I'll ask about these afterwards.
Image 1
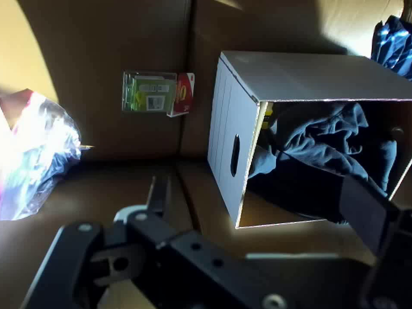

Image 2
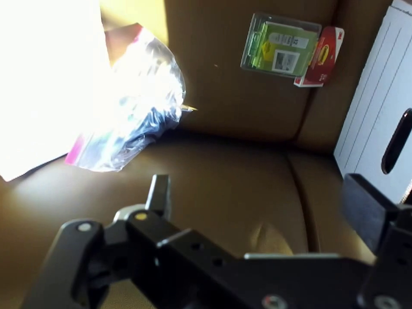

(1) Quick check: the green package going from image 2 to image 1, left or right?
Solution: left
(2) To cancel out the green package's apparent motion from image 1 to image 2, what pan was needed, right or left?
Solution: right
